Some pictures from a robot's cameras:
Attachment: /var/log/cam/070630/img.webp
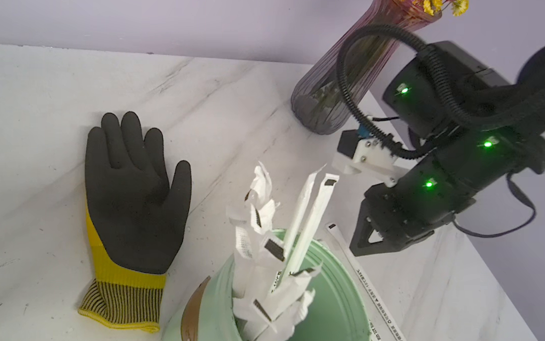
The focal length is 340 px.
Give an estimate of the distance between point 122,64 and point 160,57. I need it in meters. 0.068
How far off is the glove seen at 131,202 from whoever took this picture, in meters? 0.340
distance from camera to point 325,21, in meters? 0.696
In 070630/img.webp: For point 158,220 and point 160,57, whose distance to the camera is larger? point 160,57
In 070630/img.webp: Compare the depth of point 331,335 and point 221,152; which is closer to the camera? point 331,335
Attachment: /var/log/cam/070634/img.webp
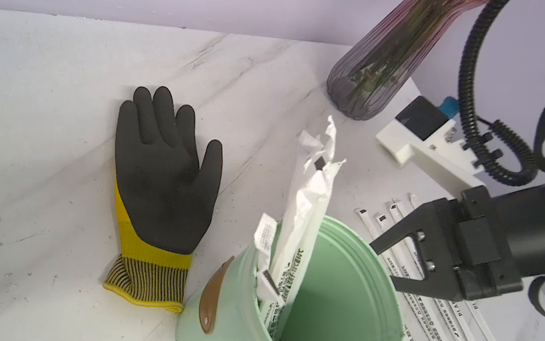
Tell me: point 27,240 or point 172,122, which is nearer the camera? point 27,240
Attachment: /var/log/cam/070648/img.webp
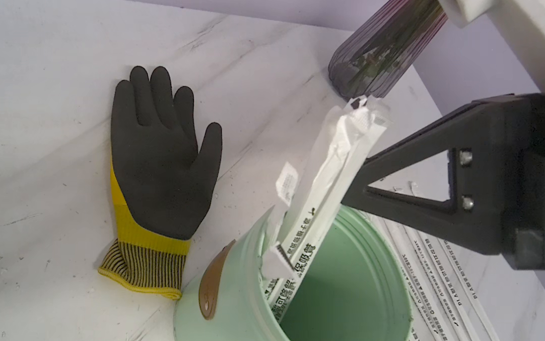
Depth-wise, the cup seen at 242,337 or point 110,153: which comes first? cup seen at 242,337
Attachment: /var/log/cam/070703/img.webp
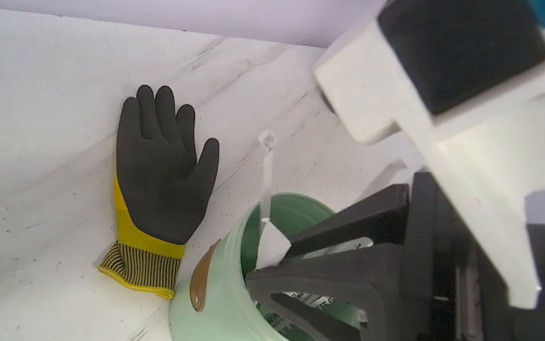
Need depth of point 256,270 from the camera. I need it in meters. 0.176
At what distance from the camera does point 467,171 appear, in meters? 0.101
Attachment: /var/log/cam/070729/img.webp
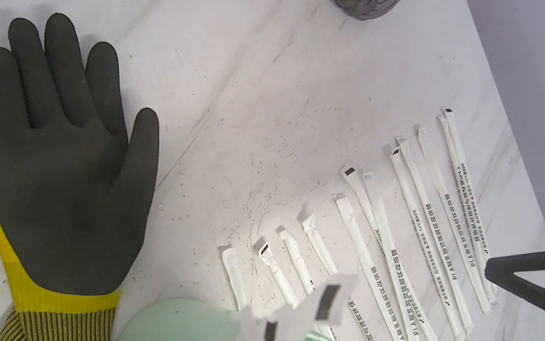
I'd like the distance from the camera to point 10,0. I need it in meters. 0.244
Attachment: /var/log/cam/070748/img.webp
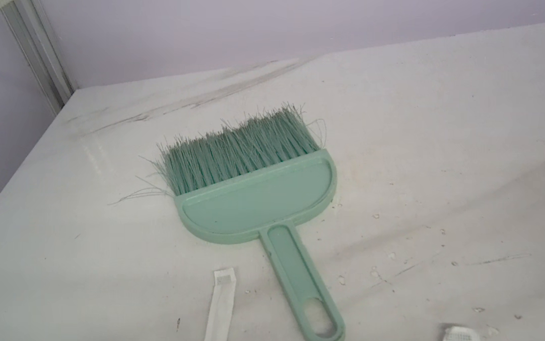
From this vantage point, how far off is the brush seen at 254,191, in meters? 0.247
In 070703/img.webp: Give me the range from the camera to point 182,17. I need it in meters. 0.538
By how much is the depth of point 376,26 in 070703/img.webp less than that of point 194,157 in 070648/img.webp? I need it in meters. 0.266
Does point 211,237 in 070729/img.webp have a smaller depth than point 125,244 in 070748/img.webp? no
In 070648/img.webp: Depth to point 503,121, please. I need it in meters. 0.180
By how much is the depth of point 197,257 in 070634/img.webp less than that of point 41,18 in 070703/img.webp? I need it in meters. 0.065
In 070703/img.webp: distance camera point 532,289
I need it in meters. 0.111
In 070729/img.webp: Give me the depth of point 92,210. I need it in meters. 0.227
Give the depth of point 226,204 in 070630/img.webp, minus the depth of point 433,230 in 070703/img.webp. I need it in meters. 0.290
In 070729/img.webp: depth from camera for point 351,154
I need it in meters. 0.396
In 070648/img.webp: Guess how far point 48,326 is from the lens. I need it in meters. 0.226
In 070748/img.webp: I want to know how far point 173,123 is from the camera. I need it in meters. 0.338
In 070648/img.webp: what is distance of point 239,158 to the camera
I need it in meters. 0.414
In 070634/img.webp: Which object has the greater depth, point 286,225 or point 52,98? point 52,98
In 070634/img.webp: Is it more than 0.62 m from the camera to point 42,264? no
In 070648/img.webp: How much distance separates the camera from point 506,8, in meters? 0.180
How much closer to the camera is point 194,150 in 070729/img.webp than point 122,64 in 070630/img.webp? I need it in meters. 0.172
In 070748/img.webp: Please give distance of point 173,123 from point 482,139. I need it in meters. 0.257
